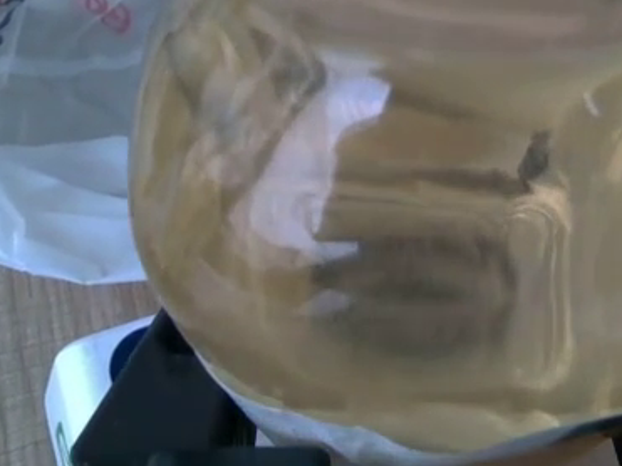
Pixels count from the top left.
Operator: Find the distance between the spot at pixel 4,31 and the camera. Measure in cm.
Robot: 26.0 cm.
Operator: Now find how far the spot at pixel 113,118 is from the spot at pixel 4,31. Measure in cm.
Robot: 5.9 cm.
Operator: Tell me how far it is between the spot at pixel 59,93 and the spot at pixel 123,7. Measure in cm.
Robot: 6.7 cm.
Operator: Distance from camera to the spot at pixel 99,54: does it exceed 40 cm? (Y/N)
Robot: N.
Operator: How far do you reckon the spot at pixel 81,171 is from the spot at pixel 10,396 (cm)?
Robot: 8.9 cm.
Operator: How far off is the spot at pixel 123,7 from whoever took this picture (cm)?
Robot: 29.8 cm.
